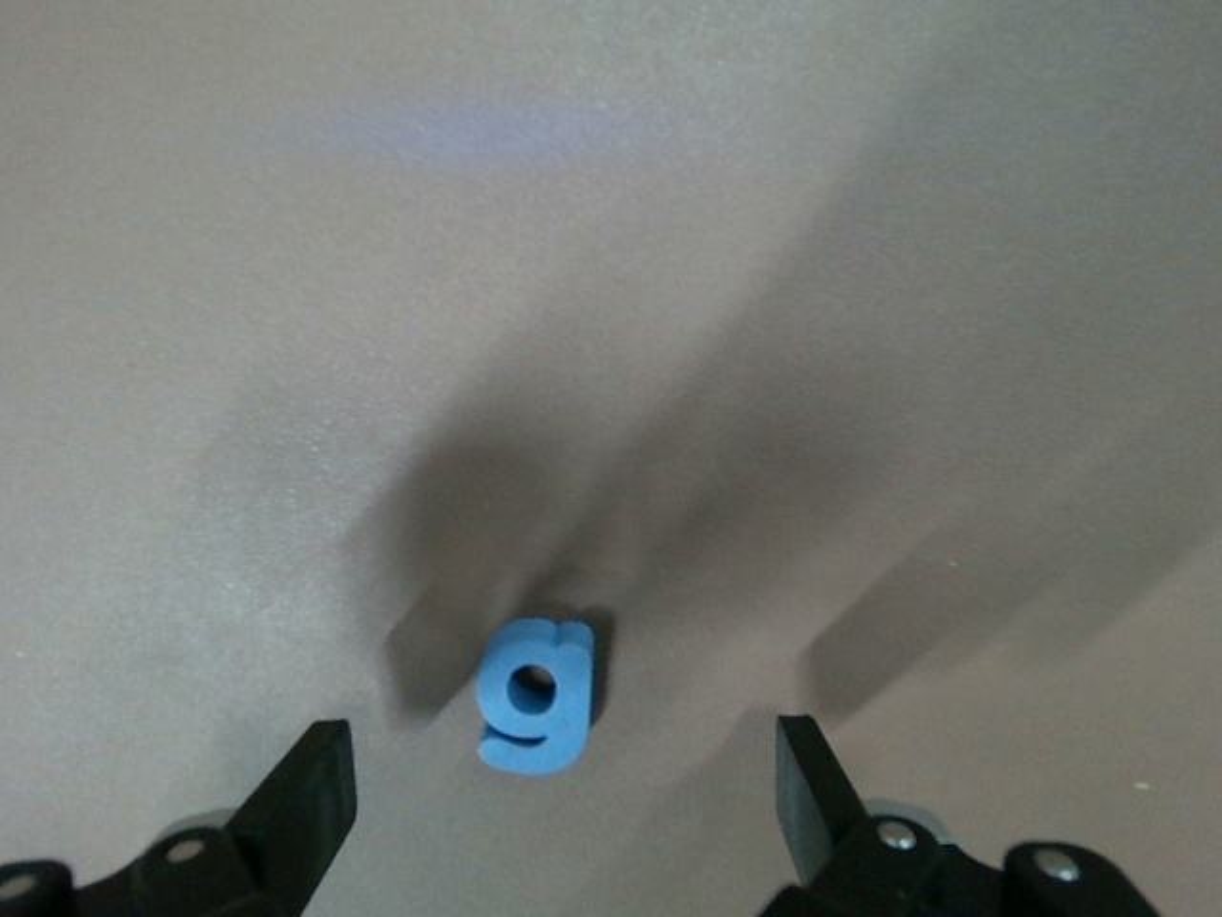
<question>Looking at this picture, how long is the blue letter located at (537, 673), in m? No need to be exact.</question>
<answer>0.03 m</answer>
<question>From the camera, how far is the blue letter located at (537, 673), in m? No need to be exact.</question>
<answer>0.16 m</answer>
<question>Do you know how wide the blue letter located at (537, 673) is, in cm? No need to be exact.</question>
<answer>2 cm</answer>
